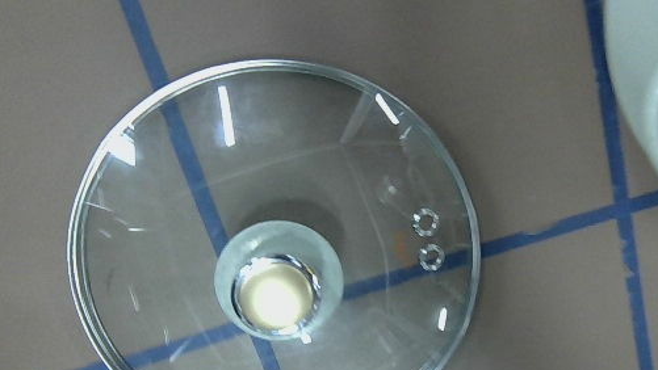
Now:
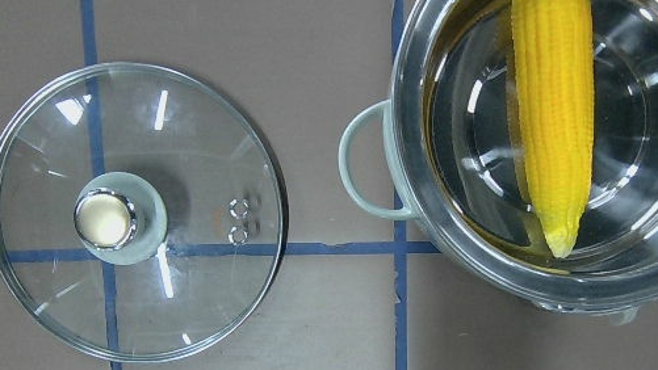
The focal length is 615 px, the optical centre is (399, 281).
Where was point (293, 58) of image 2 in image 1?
out of view
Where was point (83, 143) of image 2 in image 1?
[182, 192]
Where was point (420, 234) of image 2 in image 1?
[649, 184]
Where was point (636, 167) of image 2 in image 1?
out of view
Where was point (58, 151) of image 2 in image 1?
[151, 212]
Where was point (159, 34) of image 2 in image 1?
[244, 9]
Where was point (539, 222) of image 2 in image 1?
out of view
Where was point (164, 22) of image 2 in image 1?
out of view
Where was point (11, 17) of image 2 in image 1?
[21, 42]
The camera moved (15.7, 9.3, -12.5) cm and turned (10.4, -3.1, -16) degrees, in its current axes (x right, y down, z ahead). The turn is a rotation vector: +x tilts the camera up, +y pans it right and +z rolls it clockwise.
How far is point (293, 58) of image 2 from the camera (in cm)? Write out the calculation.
In image 1: out of view, so can't triangulate
Depth by eye: about 47.8 cm
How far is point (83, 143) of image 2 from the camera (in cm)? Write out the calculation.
In image 1: (182, 192)
Lens distortion: small
Corrected for the turn = (182, 192) rotated by (-10.4, 3.1, 16) degrees = (238, 254)
Parallax in x = 238 - 83 = 155 px
Pixels from centre = 238 - 399 = -161 px
Depth = (focal length * move right - pixels from centre * move ahead) / parallax = (615 * 15.7 - (-161) * (-12.5)) / 155 = (9655.5 - 2012.5) / 155 = 7643 / 155 = 49.3 cm
